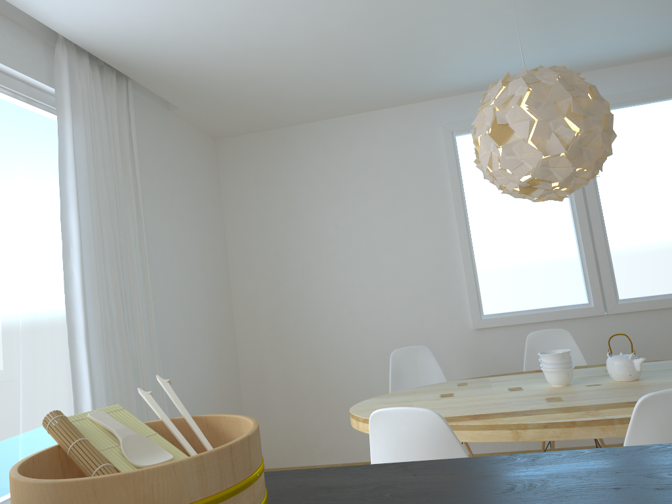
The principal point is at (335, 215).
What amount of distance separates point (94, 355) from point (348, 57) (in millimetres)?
2199

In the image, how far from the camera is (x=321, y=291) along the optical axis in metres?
4.63

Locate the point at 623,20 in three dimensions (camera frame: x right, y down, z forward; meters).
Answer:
(1.74, -1.18, 3.52)

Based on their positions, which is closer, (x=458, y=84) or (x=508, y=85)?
(x=508, y=85)

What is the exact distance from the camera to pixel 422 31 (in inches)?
131

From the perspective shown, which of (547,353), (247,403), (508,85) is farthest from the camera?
(247,403)

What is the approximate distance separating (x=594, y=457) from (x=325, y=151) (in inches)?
153

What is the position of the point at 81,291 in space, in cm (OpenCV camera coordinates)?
(-121, 36, 275)

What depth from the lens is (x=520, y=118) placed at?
2.50 metres

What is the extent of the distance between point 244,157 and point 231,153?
4.9 inches

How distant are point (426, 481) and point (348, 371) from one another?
3.61 metres

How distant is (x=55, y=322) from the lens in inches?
110

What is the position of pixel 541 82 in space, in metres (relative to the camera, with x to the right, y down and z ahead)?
(0.90, -0.58, 2.54)

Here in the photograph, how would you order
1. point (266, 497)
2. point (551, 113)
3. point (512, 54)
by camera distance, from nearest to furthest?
point (266, 497) < point (551, 113) < point (512, 54)

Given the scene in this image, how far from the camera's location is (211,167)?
4.76 m

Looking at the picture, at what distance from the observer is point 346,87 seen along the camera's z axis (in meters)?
4.09

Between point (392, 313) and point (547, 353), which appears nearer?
point (547, 353)

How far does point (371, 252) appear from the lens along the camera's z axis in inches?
180

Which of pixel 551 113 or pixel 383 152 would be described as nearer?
pixel 551 113

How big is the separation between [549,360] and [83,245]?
2.31 meters

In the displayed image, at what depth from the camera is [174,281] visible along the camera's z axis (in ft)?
12.6

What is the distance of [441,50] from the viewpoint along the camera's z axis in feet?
12.0

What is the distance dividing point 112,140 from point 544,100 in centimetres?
226
